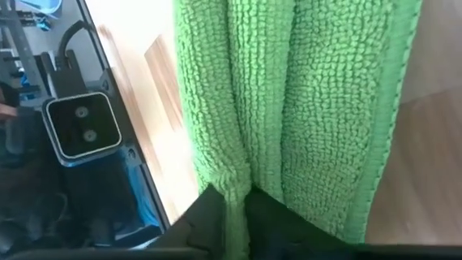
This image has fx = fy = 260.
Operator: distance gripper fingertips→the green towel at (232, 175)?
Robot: Approximately 0.021 m.
